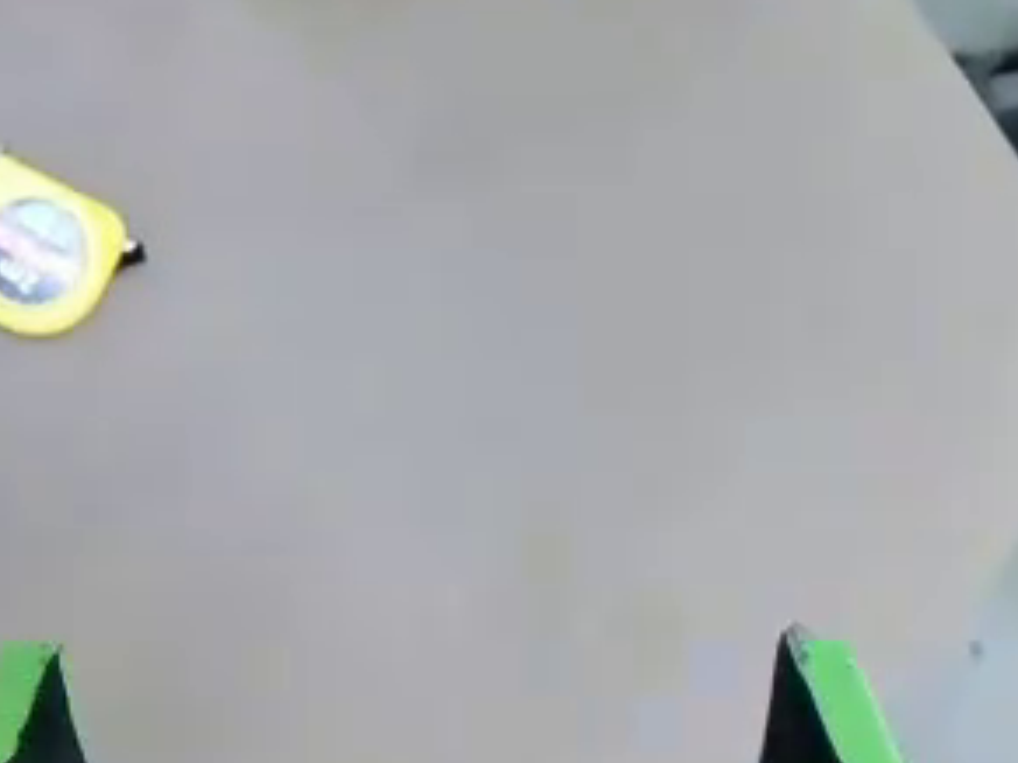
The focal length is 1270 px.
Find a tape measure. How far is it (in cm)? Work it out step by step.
Location: (40, 250)
Opposite edges: (7, 330), (76, 192)
Apparent size = √((76 - 7)² + (330 - 192)²) = 154 px
Actual size ≈ 5.7 cm
Distance from the camera = focal length × actual size / apparent size = 1270 × 5.7 / 154 = 47.0 cm
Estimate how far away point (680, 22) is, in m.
0.56
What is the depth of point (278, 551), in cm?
49.1
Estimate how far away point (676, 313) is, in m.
0.55
